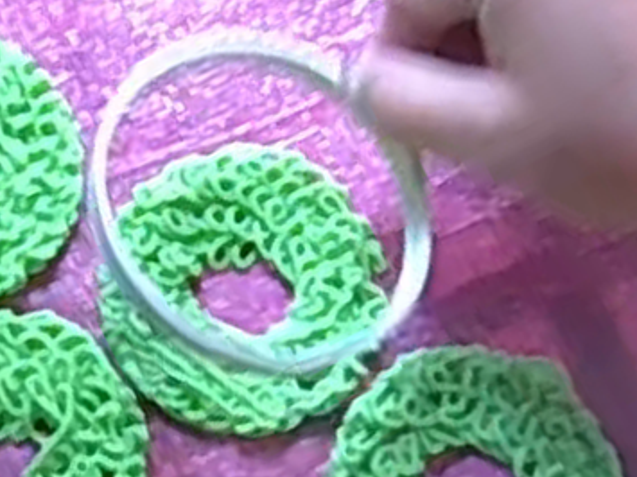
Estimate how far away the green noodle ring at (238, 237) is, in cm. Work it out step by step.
Opposite edges: (242, 143), (242, 438)
Real size: about 8.2 cm
Apparent size = 438 - 143 = 295 px
Focal length: about 1360 px
Distance from the camera = focal length * real size / apparent size = 1360 * 8.2 / 295 = 37.8 cm
